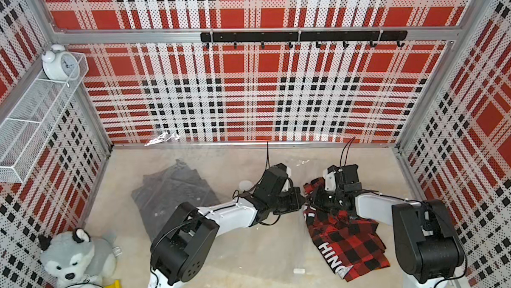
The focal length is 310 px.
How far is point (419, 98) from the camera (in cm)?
110.8
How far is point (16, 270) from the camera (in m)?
0.778
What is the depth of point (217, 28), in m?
0.914
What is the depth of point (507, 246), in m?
0.788
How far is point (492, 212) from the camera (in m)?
0.834
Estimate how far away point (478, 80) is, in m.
0.882
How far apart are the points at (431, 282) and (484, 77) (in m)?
0.643
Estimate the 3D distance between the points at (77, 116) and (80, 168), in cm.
18.0
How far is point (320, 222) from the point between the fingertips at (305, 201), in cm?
8.2
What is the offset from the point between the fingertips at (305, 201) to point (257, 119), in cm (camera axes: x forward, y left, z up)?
23.7, 13.9, 29.9
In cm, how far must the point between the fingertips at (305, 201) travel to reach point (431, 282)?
45.9
